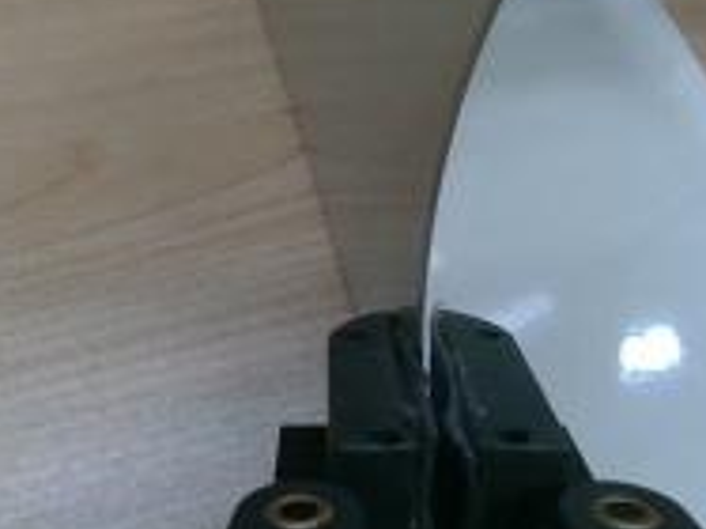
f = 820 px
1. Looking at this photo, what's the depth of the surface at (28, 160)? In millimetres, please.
145 mm.
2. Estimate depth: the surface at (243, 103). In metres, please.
0.157 m.
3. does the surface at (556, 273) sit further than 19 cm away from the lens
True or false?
False.
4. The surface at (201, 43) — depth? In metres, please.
0.165 m.
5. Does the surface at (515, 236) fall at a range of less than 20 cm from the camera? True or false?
True.
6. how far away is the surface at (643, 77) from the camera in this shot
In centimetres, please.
17.2 cm.
